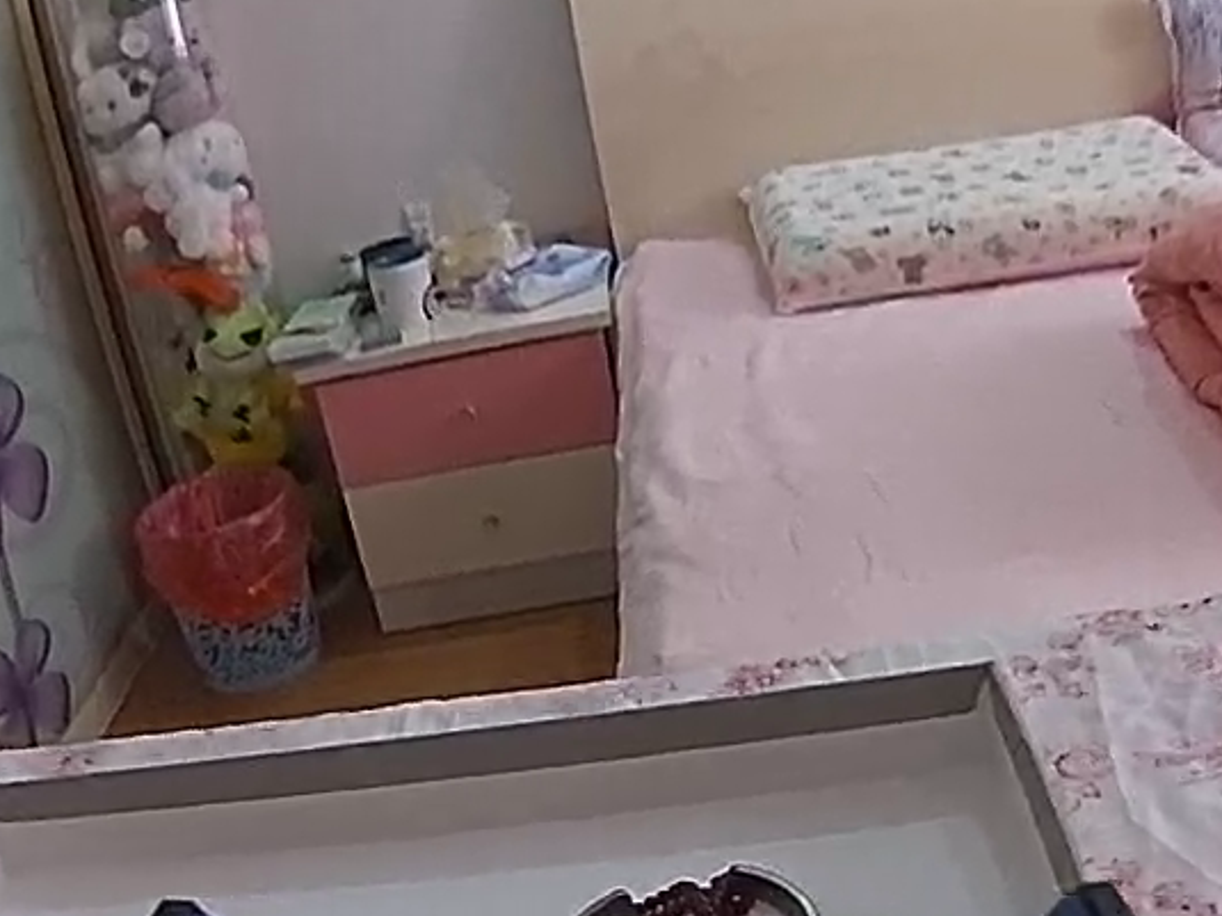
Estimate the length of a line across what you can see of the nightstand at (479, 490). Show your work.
Physical size ≈ 46.8 cm
Endpoints: (450, 310), (500, 612)
Apparent size = √((500 − 450)² + (612 − 310)²) = 306 px
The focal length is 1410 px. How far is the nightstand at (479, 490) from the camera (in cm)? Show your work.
Distance = focal length × physical size ÷ apparent size = 1410 × 46.8 ÷ 306 = 215.6 cm
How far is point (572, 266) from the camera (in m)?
2.123
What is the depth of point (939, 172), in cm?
195.4
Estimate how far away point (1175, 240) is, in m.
1.416
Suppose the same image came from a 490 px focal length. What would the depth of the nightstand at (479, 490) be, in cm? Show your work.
Distance = focal length × physical size ÷ apparent size = 490 × 46.8 ÷ 306 = 74.9 cm
